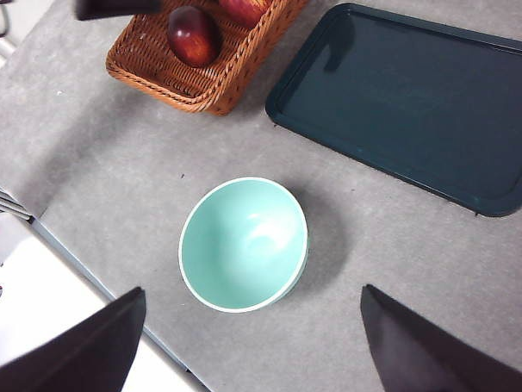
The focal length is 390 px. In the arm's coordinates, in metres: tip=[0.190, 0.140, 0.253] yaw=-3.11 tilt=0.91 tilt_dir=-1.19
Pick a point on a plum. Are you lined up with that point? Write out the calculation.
Plum: pixel (192, 35)
Going straight down, the gripper lands at: (367, 360)
Gap right in the image ≈ -0.141 m
Gap up in the image ≈ 0.344 m
Image right, in the arm's axes = (cos(yaw), sin(yaw)) = (cos(-3.11), sin(-3.11)) = (-1.000, -0.032)
Image up, in the arm's axes = (-sin(yaw), cos(yaw)) = (0.032, -1.000)
Move = gap right × image right + gap up × image up = -0.141 × (-1.000, -0.032) + 0.344 × (0.032, -1.000) = (0.152, -0.339) m
New position = tip + move = (0.190, 0.140) + (0.152, -0.339) = (0.342, -0.199) m
Distance to move = √(0.152² + (-0.339)²) = 0.372 m
Lined up (within 0.02 m)? 0.372 ≥ 0.02, so no
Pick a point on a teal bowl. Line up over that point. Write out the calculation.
Teal bowl: pixel (244, 244)
Going straight down, the gripper lands at: (367, 360)
Gap right in the image ≈ -0.104 m
Gap up in the image ≈ 0.108 m
Image right, in the arm's axes = (cos(yaw), sin(yaw)) = (cos(-3.11), sin(-3.11)) = (-1.000, -0.032)
Image up, in the arm's axes = (-sin(yaw), cos(yaw)) = (0.032, -1.000)
Move = gap right × image right + gap up × image up = -0.104 × (-1.000, -0.032) + 0.108 × (0.032, -1.000) = (0.107, -0.105) m
New position = tip + move = (0.190, 0.140) + (0.107, -0.105) = (0.297, 0.035) m
Distance to move = √(0.107² + (-0.105)²) = 0.150 m
Lined up to begin with (within 0.02 m)? 0.150 ≥ 0.02, so no
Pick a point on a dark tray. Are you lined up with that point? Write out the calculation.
Dark tray: pixel (401, 98)
Going straight down, the gripper lands at: (367, 360)
Gap right in the image ≈ 0.063 m
Gap up in the image ≈ 0.235 m
Image right, in the arm's axes = (cos(yaw), sin(yaw)) = (cos(-3.11), sin(-3.11)) = (-1.000, -0.032)
Image up, in the arm's axes = (-sin(yaw), cos(yaw)) = (0.032, -1.000)
Move = gap right × image right + gap up × image up = 0.063 × (-1.000, -0.032) + 0.235 × (0.032, -1.000) = (-0.055, -0.237) m
New position = tip + move = (0.190, 0.140) + (-0.055, -0.237) = (0.135, -0.097) m
Distance to move = √((-0.055)² + (-0.237)²) = 0.243 m
Lined up (within 0.02 m)? 0.243 ≥ 0.02, so no
